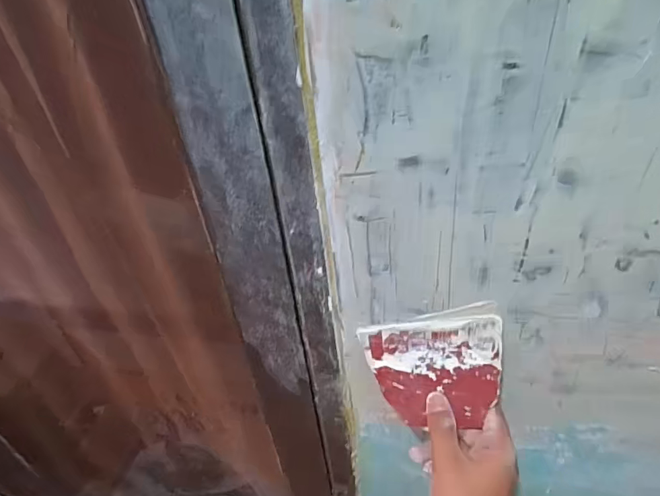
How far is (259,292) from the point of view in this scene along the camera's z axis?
0.43 metres

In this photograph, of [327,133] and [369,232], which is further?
[369,232]

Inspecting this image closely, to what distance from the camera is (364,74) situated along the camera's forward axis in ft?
0.91

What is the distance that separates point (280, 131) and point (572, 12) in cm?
18.7

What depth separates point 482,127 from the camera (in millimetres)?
281

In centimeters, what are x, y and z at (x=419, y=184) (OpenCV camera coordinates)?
(6.4, -4.5, 31.4)

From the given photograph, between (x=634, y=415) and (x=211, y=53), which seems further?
(x=634, y=415)

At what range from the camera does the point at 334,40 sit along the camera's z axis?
268 mm

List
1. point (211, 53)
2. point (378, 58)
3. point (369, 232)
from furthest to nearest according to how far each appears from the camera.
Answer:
1. point (369, 232)
2. point (211, 53)
3. point (378, 58)

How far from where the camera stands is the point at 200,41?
0.971 feet

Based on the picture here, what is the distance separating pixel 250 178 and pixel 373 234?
4.22 inches

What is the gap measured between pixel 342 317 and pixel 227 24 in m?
0.26

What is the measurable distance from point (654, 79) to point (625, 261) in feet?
0.42

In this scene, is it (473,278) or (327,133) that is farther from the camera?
(473,278)

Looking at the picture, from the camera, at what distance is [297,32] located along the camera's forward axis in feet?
0.89

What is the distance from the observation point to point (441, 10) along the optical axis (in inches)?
9.68

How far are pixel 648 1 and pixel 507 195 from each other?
0.413 feet

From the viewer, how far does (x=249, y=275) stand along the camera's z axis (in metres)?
0.42

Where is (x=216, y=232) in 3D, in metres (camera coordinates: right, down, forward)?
(-0.100, -0.013, 0.392)

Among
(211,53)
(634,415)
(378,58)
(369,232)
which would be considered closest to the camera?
(378,58)

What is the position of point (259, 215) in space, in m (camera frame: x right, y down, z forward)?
(-0.060, -0.027, 0.373)

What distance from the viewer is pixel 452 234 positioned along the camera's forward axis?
332 millimetres

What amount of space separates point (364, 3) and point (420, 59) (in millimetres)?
45
